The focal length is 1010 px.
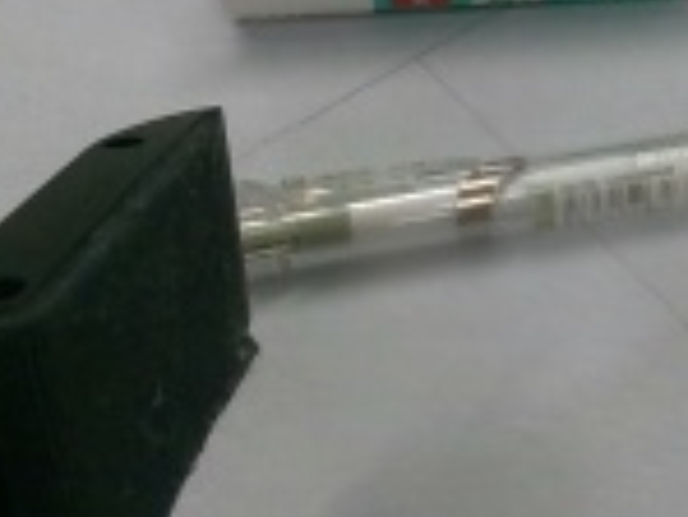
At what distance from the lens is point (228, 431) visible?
0.476ft

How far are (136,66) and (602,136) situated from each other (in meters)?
0.081

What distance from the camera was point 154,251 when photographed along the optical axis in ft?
0.301

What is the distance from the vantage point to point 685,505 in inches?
5.17

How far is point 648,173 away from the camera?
151 millimetres

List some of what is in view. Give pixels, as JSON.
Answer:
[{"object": "clear pen", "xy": [602, 186]}]

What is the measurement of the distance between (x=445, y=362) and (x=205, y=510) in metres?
0.038

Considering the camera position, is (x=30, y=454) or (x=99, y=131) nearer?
(x=30, y=454)

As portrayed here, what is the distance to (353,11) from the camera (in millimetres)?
178

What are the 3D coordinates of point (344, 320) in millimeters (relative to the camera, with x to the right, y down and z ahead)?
(1, 9, 152)

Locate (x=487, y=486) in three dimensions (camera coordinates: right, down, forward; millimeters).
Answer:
(20, 31, 136)

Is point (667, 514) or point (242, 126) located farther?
point (242, 126)

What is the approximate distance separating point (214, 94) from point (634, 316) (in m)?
0.081

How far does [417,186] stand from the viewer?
0.504 ft

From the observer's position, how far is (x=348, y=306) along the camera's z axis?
0.154 m

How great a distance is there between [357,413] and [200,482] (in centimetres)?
2.3

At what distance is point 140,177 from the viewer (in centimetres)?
9.3
